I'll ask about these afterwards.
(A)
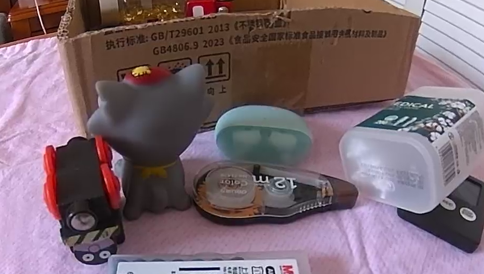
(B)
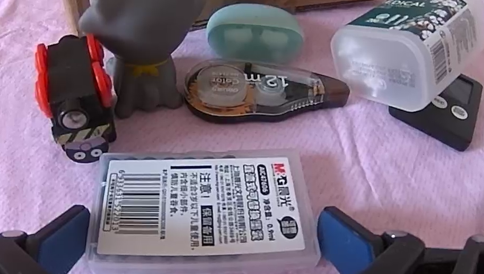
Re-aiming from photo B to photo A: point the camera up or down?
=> up
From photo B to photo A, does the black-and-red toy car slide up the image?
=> no
